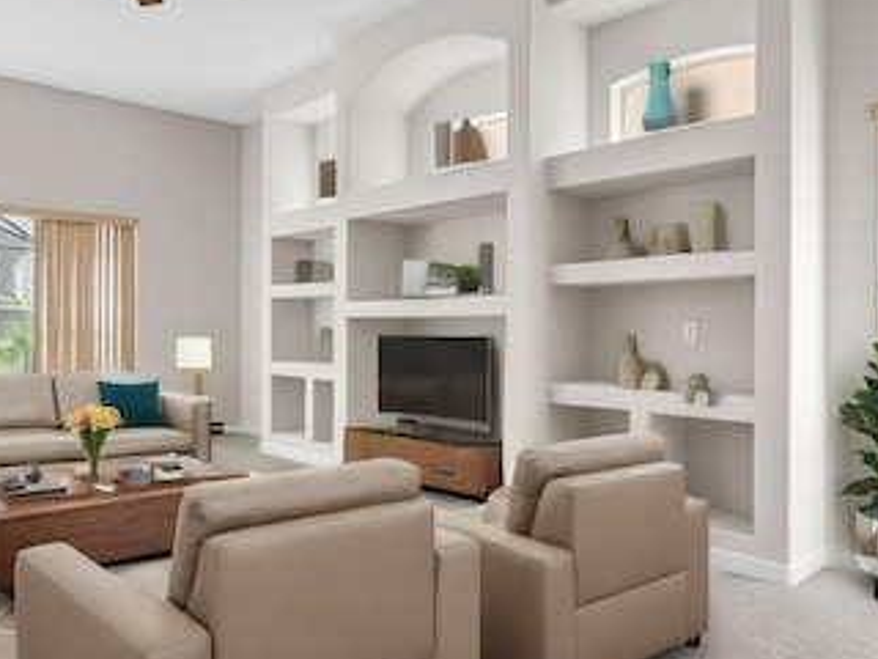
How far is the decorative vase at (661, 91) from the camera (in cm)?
458.2
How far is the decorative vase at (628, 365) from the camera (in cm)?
471.9
